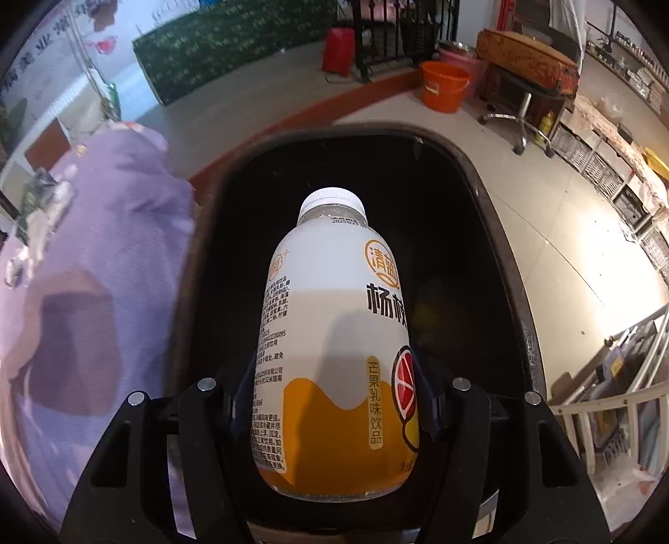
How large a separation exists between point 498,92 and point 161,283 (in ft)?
6.33

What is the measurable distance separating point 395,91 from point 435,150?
147.7 cm

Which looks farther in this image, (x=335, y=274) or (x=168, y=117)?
(x=168, y=117)

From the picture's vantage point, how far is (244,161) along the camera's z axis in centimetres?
19.6

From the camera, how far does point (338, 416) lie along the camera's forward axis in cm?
6.6

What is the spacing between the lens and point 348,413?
0.07 metres

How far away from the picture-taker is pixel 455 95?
1.06 m

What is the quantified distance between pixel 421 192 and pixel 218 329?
205 millimetres

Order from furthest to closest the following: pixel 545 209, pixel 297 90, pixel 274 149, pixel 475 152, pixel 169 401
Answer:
pixel 297 90 > pixel 475 152 > pixel 545 209 > pixel 274 149 > pixel 169 401

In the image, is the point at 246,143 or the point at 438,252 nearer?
the point at 438,252

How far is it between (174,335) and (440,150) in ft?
0.74

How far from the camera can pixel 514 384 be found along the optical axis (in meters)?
0.10

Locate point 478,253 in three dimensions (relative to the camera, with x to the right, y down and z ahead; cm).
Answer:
(9.0, -1.1, 14.5)

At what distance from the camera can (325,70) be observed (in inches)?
49.44

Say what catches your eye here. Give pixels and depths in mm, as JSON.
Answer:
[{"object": "drink bottle", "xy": [334, 356], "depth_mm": 76}, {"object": "black bin", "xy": [492, 235], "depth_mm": 134}]

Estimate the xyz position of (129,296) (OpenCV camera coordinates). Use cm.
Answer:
(-13.2, 1.6, 12.4)

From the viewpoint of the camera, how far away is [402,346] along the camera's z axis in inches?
3.39

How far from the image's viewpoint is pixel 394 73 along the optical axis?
1.18 metres
